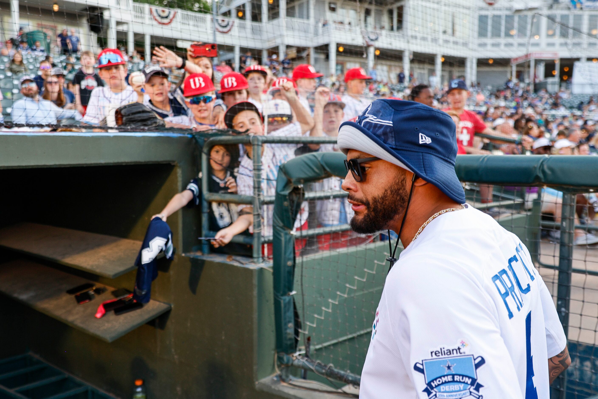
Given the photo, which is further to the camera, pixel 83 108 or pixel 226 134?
pixel 83 108

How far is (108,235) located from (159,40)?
3.02 metres

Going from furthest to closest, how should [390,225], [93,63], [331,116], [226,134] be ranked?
[93,63], [331,116], [226,134], [390,225]

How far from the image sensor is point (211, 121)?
498 cm

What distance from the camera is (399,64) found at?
526 inches

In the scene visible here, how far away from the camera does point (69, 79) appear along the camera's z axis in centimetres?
723

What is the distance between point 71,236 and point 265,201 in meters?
2.54

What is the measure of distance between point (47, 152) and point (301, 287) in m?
2.07

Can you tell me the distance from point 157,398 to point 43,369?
2.22 metres

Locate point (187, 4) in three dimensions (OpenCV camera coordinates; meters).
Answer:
(-1.09, -1.90, 4.51)

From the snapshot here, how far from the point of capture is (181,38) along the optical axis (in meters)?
4.82

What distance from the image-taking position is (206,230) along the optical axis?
389 cm

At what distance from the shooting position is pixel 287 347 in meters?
3.27

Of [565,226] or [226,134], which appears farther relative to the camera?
[226,134]

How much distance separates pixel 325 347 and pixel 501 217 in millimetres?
2831

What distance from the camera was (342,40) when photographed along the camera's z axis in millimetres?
9047

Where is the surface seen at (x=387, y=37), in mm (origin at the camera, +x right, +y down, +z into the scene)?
(1928, -3547, 10102)

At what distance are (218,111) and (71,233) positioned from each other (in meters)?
2.04

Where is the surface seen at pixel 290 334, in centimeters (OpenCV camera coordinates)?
(-6, 95, 324)

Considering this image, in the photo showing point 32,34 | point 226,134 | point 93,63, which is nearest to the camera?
point 226,134

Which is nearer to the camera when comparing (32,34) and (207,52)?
(207,52)

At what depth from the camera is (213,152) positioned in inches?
151

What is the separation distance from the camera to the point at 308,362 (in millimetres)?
3227
